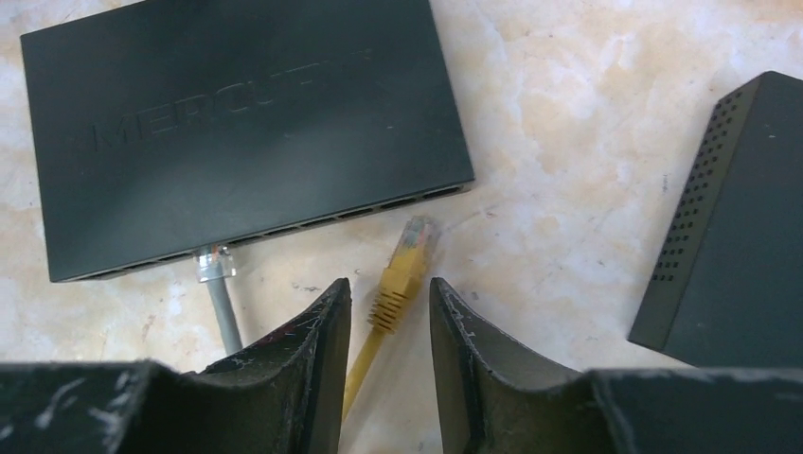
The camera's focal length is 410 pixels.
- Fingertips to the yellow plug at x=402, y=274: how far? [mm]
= 6
